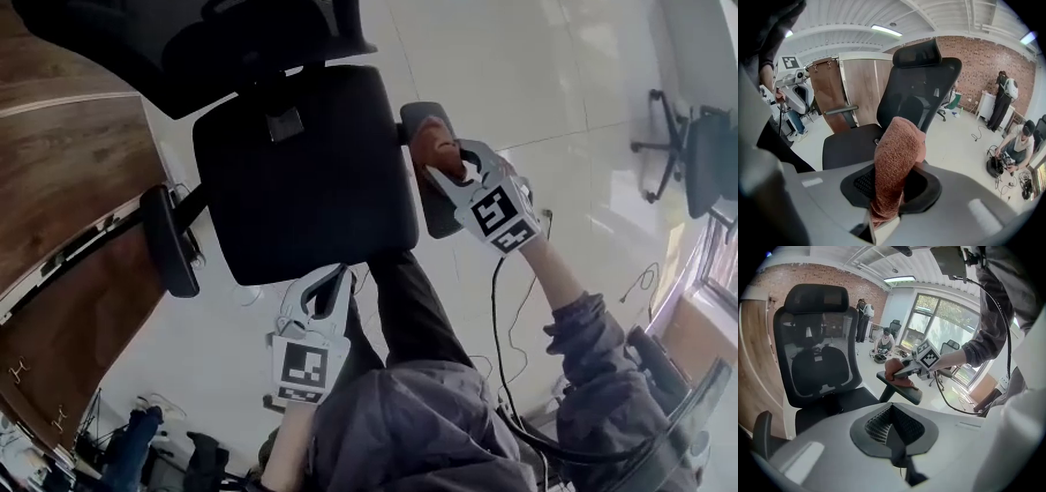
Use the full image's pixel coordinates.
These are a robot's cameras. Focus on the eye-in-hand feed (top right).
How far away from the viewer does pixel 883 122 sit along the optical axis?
578 millimetres

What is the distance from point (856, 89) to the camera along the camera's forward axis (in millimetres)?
642

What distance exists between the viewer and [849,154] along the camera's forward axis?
1.132 feet

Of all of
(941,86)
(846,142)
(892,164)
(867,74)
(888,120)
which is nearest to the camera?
(892,164)

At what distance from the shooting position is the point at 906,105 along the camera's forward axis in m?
0.417

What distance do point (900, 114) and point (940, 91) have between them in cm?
26.0

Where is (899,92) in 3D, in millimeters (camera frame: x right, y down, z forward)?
(38, -207, 458)

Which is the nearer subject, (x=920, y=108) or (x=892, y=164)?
(x=892, y=164)

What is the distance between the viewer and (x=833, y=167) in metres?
0.265

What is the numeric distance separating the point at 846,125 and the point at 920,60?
0.917 m

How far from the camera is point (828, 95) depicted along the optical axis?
0.518 meters

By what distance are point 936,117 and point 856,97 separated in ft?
4.959

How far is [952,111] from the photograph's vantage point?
169.9cm

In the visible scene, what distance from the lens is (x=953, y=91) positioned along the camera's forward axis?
4.019 feet

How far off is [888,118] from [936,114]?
150.5cm

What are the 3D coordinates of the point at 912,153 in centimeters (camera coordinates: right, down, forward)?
(2.0, 3.1, 6.9)

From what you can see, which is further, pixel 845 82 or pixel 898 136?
pixel 845 82
